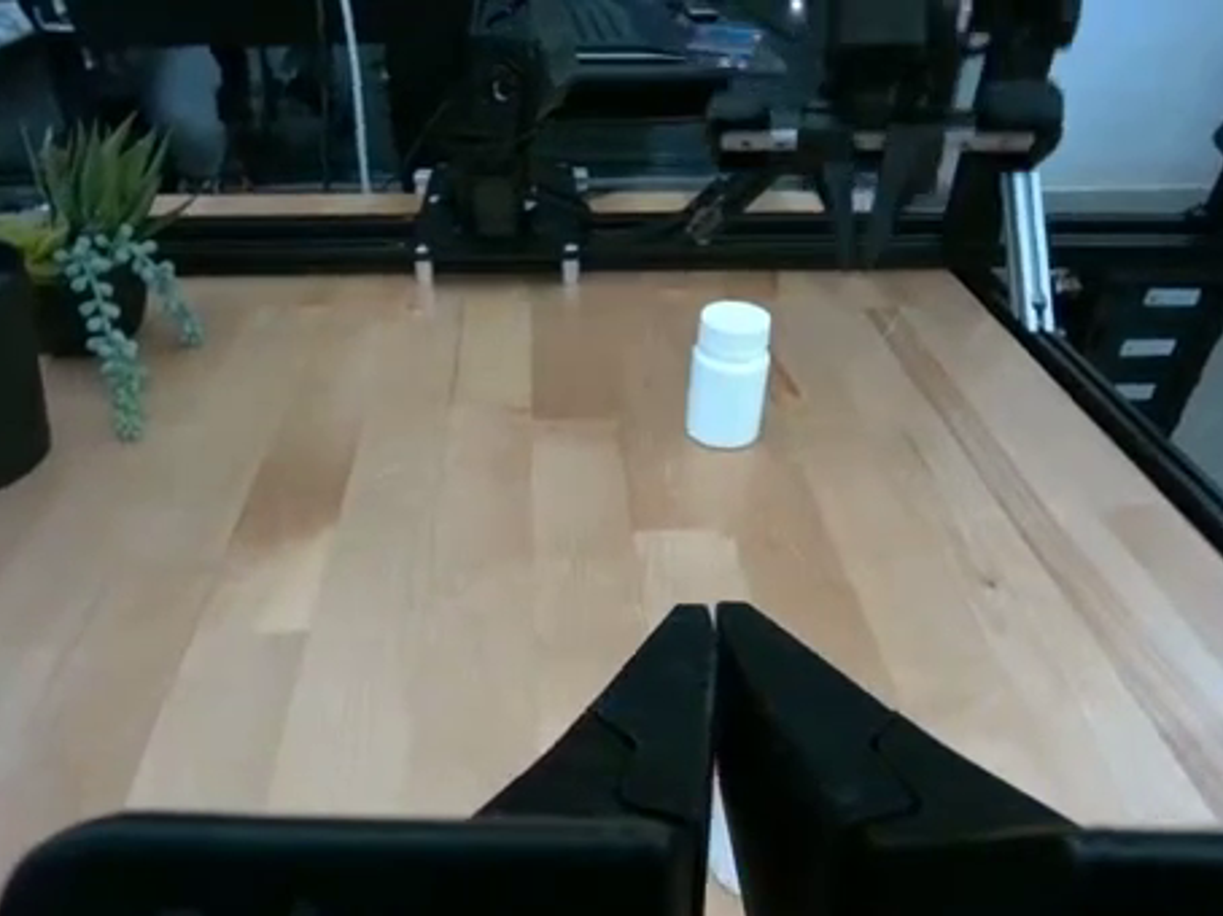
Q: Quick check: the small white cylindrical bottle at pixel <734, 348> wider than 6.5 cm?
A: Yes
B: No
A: B
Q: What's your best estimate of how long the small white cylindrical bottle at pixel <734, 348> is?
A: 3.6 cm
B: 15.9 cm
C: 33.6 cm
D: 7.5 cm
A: D
